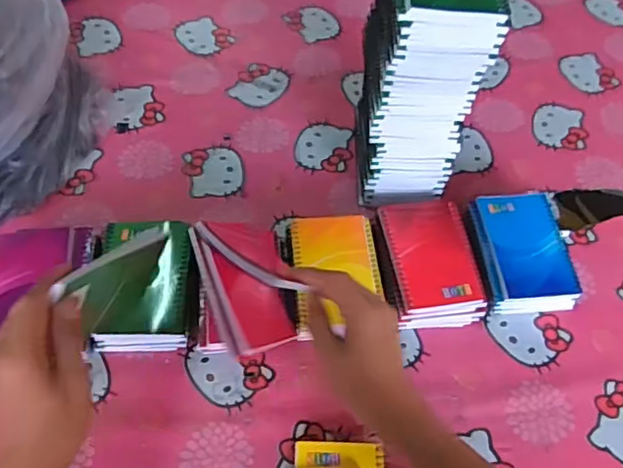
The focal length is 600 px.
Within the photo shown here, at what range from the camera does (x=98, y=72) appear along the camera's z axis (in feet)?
2.780

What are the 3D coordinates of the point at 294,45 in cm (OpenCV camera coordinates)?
(-2.5, -27.6, 88.7)

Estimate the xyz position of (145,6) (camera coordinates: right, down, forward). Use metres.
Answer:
(-0.256, -0.350, 0.933)

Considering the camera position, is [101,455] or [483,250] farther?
[483,250]

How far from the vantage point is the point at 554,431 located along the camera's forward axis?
0.585 m

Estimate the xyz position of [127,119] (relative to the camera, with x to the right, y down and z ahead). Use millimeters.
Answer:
(-243, -151, 795)

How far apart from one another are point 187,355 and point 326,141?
1.099 ft

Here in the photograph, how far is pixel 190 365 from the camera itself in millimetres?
606

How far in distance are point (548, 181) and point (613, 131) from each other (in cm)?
15.1

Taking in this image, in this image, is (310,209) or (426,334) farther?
(310,209)

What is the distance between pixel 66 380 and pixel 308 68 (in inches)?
23.31

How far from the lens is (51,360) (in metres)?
0.389

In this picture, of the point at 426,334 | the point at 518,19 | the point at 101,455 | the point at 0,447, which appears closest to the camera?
the point at 0,447

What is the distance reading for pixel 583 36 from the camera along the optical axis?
3.066 ft

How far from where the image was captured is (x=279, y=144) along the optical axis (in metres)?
0.776

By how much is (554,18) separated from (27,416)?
0.926 meters

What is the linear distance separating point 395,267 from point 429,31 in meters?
0.247

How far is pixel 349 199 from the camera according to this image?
737mm

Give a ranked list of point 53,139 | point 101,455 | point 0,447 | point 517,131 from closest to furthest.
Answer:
1. point 0,447
2. point 101,455
3. point 53,139
4. point 517,131

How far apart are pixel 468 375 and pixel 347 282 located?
218 millimetres

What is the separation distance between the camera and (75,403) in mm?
390

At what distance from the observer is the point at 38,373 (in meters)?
0.381

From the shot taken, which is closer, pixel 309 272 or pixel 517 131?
pixel 309 272
